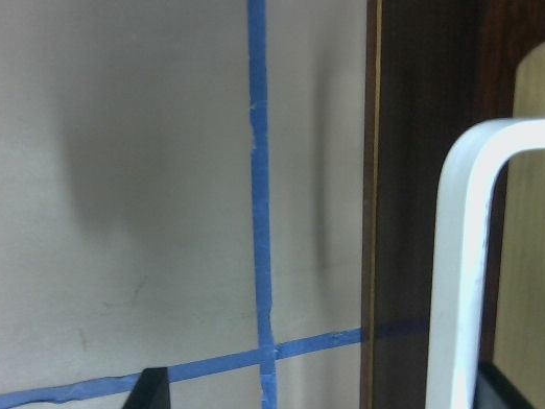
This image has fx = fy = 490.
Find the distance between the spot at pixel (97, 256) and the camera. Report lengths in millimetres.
267 millimetres.
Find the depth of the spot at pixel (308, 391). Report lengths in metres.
0.331 metres.
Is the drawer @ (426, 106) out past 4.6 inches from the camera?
Yes.
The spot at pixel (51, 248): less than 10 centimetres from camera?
No.
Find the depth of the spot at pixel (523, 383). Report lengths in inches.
6.6 inches.
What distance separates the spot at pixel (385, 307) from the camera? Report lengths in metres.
0.290 metres.
